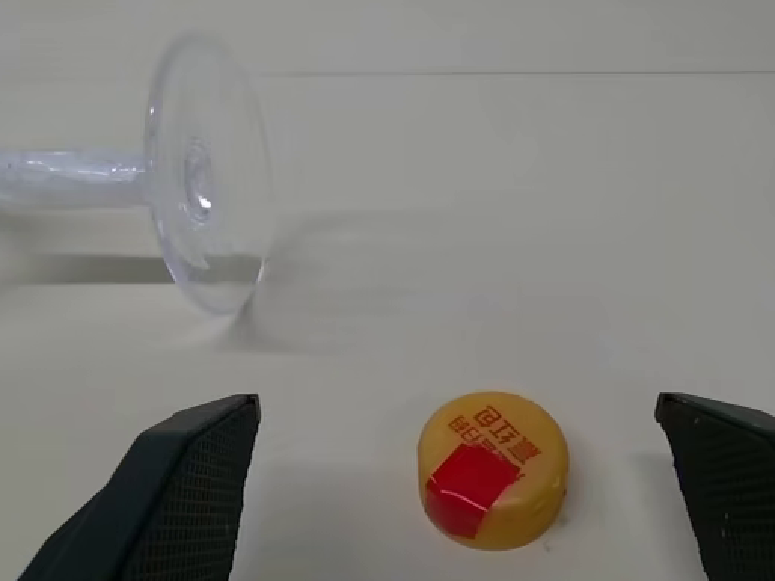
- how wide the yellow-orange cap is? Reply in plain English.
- The estimated width of the yellow-orange cap is 1.0 inches.
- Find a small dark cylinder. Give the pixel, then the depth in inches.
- I don't see the small dark cylinder anywhere in the frame.
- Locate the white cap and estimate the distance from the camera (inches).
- This image doesn't seem to have a white cap in it.
